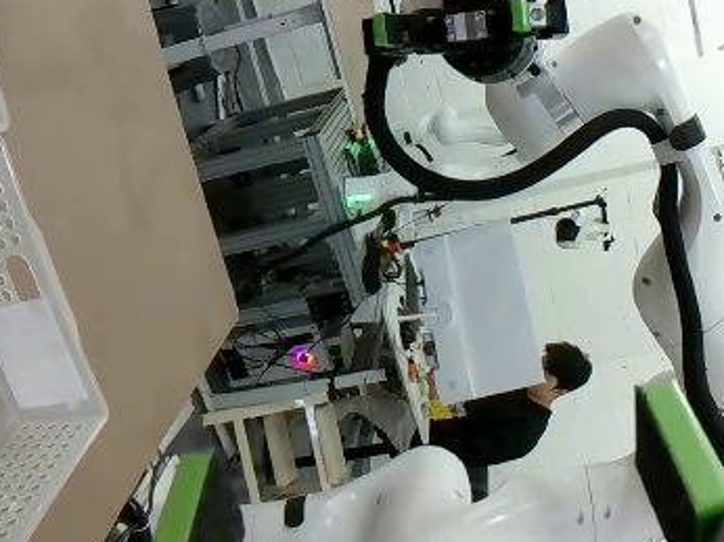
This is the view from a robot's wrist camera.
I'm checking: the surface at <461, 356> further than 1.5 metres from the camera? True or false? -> True
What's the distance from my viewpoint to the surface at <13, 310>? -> 0.49 metres
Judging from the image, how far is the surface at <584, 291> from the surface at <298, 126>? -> 2.24 metres
